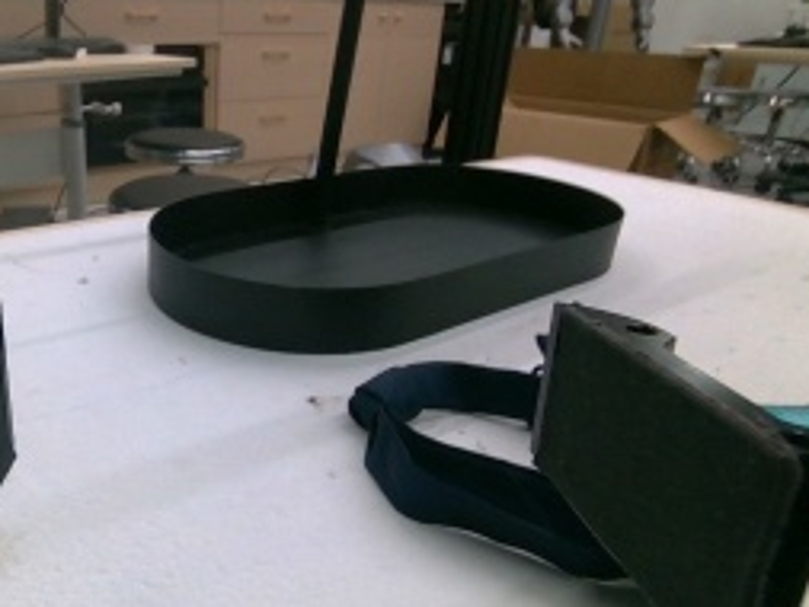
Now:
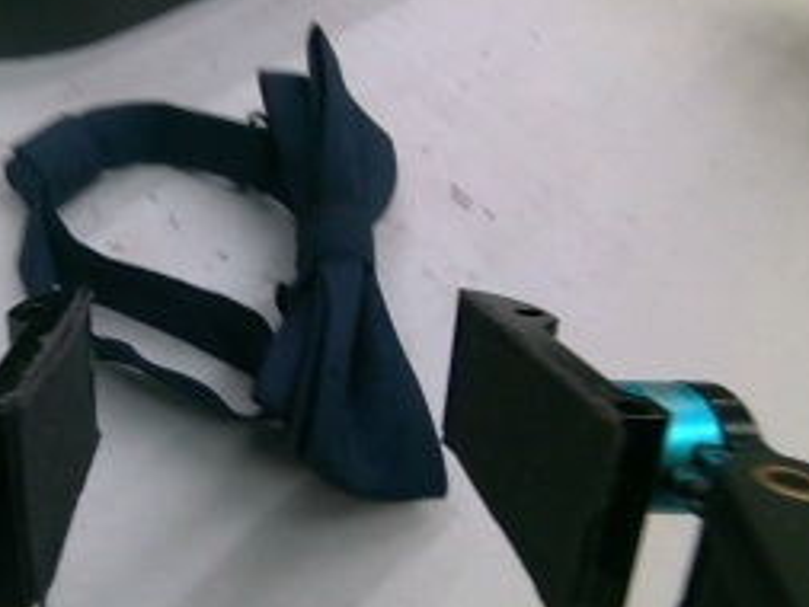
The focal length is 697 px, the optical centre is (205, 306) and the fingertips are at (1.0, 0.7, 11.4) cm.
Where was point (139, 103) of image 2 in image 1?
[444, 362]
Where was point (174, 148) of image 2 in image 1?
[474, 396]
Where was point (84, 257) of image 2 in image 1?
[422, 451]
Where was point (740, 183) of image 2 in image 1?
out of view
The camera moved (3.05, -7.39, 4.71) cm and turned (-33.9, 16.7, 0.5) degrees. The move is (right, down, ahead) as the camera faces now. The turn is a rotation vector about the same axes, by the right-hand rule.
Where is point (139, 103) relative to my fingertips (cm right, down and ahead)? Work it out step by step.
In image 1: (444, 362)
Lens distortion: small
With the camera's turn undone = (444, 362) rotated by (33.9, -16.7, -0.5) degrees = (242, -80)
Disparity in y = -80 - 103 = -183 px
Pixels from centre = -80 - 306 = -386 px
Depth = (focal length · move down - pixels from centre · move ahead) / disparity = (697 · (-7.39) - (-386) · 4.71) / (-183) = (-5150.83 - (-1818.06)) / (-183) = -3332.77 / (-183) = 18.2 cm
Right of the camera = (x - centre x) · depth / focal length = (139 - 205) · 18.2 / 697 = -1.7 cm
Down from the camera = (y - centre y) · depth / focal length = (103 - 306) · 18.2 / 697 = -5.3 cm
Offset = (right, down, depth) - fingertips = (-1.7, -5.3, 18.2) - (1.0, 0.7, 11.4) = (-2.7, -6.0, 6.8) cm
Between the fingers? no
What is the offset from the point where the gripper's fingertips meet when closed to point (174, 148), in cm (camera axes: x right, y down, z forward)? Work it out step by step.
In image 1: (474, 396)
Lens distortion: small
With the camera's turn undone = (474, 396) rotated by (33.9, -16.7, -0.5) degrees = (268, -38)
Disparity in y = -38 - 148 = -186 px
Pixels from centre = -38 - 306 = -344 px
Depth = (focal length · move down - pixels from centre · move ahead) / disparity = (697 · (-7.39) - (-344) · 4.71) / (-186) = (-5150.83 - (-1620.24)) / (-186) = -3530.59 / (-186) = 19.0 cm
Right of the camera = (x - centre x) · depth / focal length = (174 - 205) · 19.0 / 697 = -0.8 cm
Down from the camera = (y - centre y) · depth / focal length = (148 - 306) · 19.0 / 697 = -4.3 cm
Offset = (right, down, depth) - fingertips = (-0.8, -4.3, 19.0) - (1.0, 0.7, 11.4) = (-1.8, -5.0, 7.6) cm
Between the fingers? no
